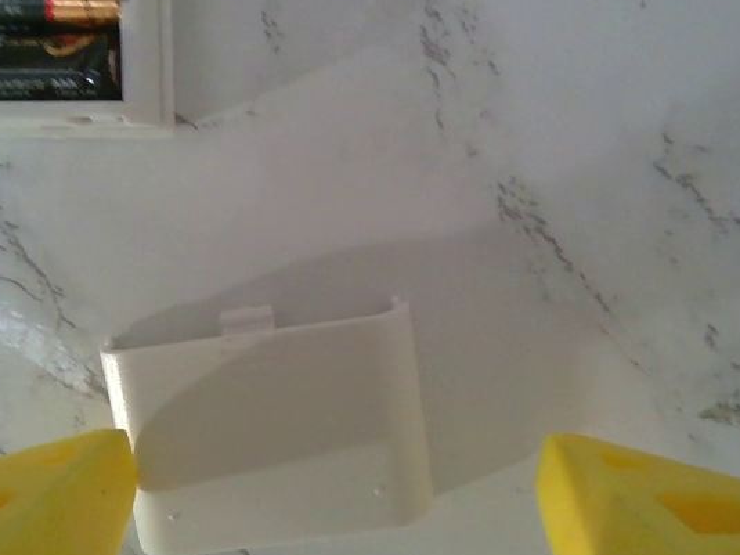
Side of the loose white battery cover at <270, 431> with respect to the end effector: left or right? left
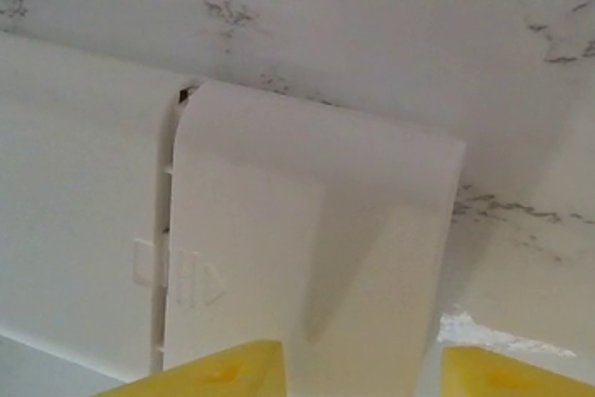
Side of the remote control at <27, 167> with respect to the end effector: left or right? left
